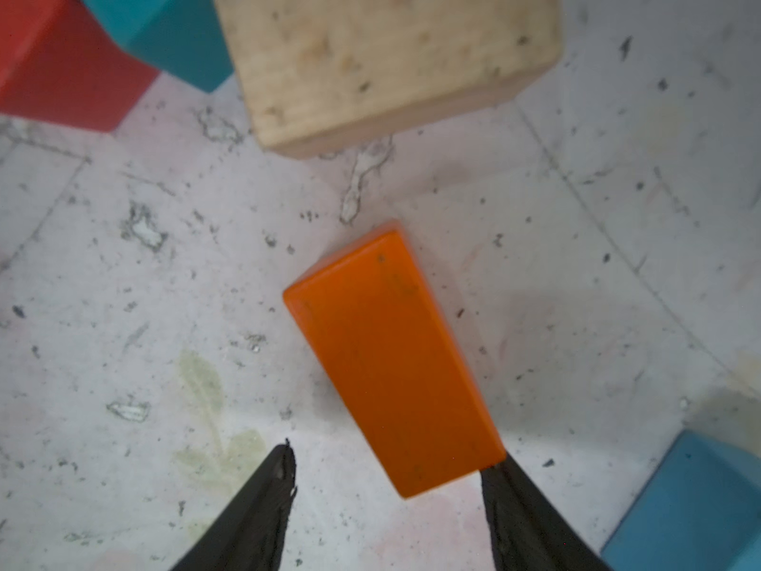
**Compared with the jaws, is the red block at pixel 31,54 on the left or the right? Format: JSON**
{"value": "left"}

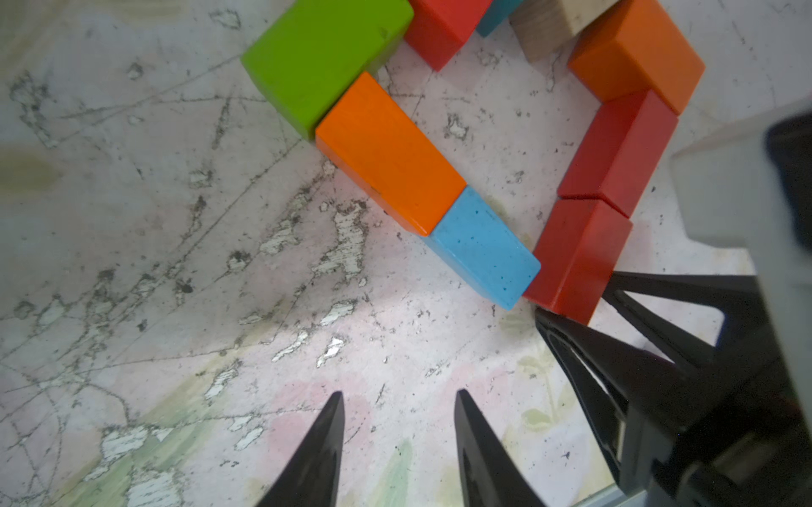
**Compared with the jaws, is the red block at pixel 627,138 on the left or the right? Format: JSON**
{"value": "right"}

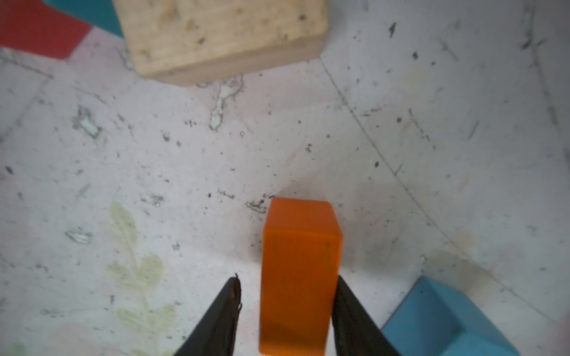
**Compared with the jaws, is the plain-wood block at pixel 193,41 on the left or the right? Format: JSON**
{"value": "left"}

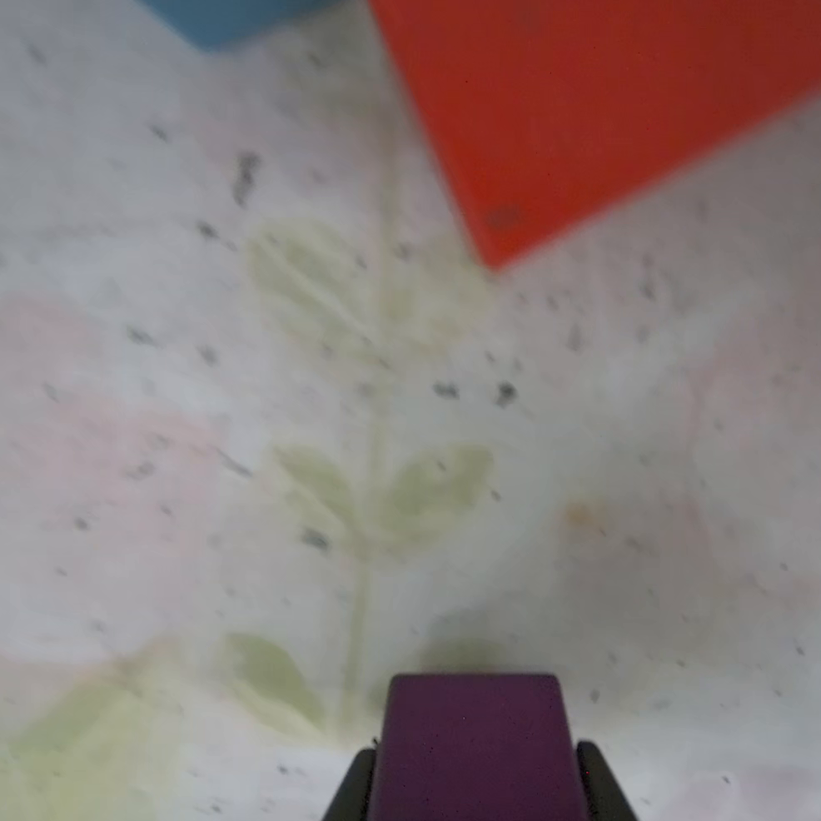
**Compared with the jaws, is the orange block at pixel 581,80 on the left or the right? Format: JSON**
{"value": "right"}

